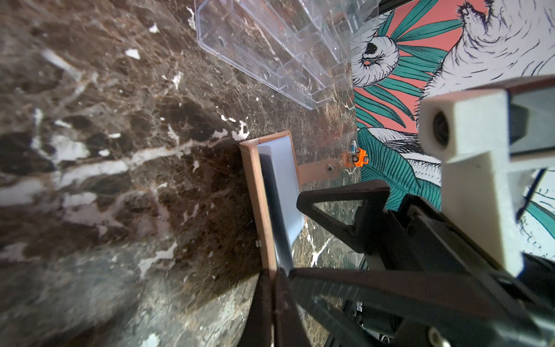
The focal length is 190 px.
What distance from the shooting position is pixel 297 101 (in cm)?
25.0

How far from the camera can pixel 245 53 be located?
165 millimetres

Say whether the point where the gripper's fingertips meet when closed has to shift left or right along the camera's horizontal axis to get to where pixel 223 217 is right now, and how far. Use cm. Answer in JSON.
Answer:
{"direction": "left", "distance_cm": 3.4}

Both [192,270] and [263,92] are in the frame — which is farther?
[263,92]

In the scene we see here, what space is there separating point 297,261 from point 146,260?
161mm

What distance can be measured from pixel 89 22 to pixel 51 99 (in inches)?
1.41

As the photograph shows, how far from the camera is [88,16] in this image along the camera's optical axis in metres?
0.08

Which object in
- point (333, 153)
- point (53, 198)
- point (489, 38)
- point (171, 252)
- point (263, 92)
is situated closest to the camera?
point (53, 198)

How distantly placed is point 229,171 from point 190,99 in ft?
0.17

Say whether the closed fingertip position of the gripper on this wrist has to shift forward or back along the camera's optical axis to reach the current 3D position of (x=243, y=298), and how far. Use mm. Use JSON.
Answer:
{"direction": "forward", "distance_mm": 46}

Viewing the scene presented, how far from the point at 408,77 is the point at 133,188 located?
779mm

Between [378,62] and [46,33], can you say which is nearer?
[46,33]

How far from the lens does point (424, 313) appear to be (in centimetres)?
7.6

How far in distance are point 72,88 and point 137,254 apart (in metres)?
0.07

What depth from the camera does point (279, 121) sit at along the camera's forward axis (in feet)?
0.69

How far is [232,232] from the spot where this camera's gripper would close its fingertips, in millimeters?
52

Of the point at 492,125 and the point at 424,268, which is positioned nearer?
the point at 492,125

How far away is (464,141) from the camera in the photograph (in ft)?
0.30

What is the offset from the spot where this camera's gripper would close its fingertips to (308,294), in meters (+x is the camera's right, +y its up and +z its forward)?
(0.018, -0.009, 0.003)

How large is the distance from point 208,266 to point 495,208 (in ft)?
0.50

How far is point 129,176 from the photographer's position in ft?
0.29

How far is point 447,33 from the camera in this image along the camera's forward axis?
56.9cm

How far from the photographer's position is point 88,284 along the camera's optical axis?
0.07 meters

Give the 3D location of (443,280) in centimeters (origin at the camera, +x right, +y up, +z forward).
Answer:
(7.3, -4.5, 8.3)

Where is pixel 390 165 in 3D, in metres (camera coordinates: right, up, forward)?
(0.388, 0.008, 0.643)

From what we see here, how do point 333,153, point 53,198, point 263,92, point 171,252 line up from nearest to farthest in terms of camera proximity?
point 53,198, point 171,252, point 263,92, point 333,153

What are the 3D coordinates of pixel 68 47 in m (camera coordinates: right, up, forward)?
(-0.079, 0.044, 0.075)
